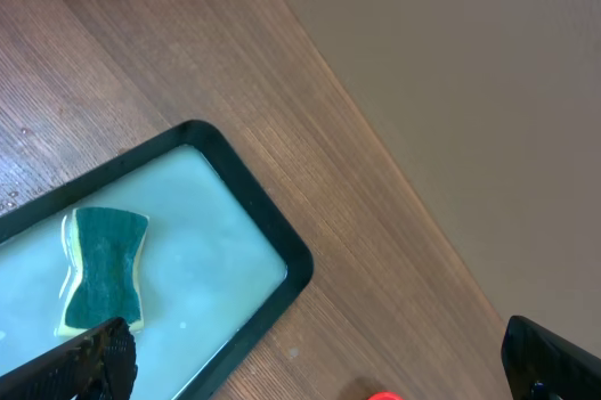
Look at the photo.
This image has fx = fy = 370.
Q: How far ahead of the fingertips, along the approach axis, is the green-topped yellow sponge in centimeters?
A: 16.4 cm.
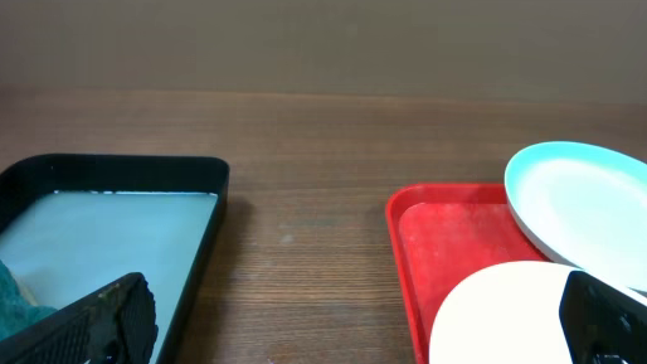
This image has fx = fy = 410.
Q: How far ahead of the fingertips, along the approach axis, is the red tray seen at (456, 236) in centimeters?
A: 22.1 cm.
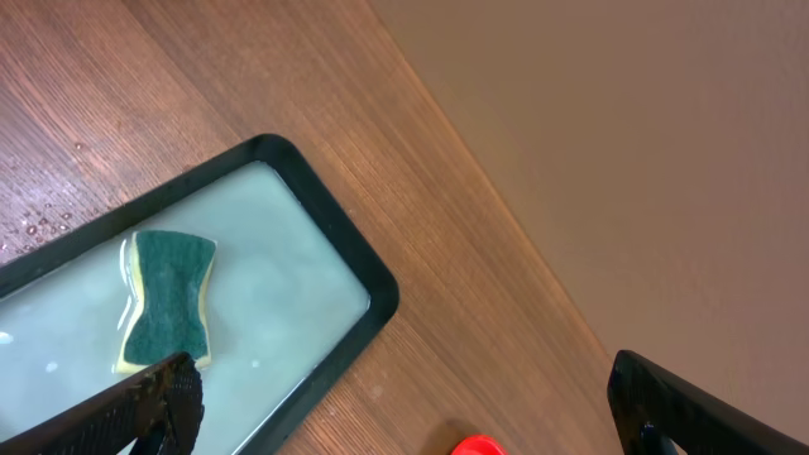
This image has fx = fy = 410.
Q: How far ahead of the fingertips, along the approach axis, is the green-topped yellow sponge in centimeters?
A: 16.6 cm.
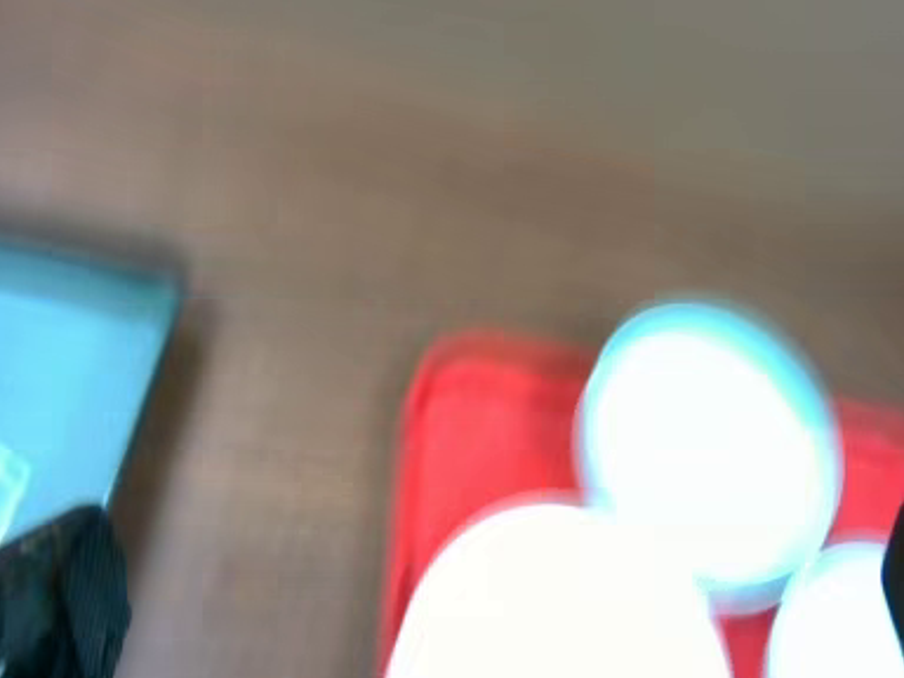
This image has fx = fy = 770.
Q: How far ahead of the fingertips, along the approach axis, is the red tray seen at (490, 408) in centimeters?
A: 32.5 cm.
